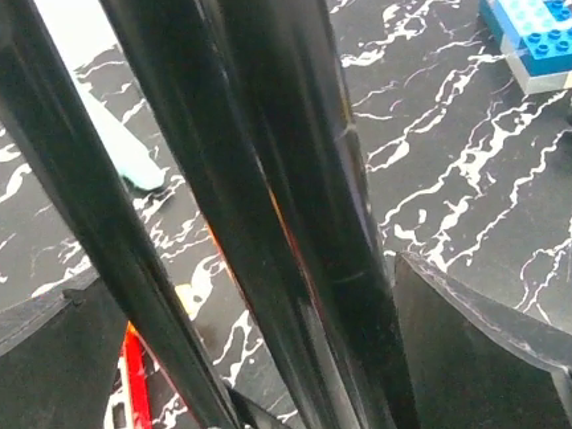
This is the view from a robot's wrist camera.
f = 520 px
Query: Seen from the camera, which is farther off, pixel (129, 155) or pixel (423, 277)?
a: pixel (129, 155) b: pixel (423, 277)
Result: a
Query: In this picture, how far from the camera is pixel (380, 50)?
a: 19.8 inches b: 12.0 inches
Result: a
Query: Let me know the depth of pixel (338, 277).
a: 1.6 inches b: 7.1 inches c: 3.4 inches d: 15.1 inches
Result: c
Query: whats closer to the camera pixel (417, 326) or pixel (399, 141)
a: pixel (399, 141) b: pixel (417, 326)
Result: b
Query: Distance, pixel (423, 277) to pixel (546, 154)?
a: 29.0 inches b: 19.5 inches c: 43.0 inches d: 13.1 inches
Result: d
